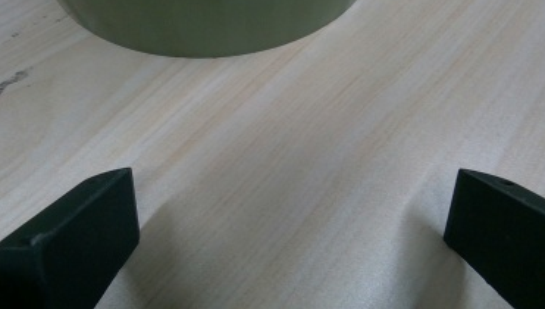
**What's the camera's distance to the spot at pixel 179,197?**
10.1 centimeters.

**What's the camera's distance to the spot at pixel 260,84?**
12.2 centimeters.

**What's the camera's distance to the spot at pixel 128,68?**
12.5 centimeters.

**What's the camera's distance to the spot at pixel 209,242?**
9.5 centimeters.

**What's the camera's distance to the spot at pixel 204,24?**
11.2 centimeters.

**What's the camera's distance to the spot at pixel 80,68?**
12.4 centimeters.

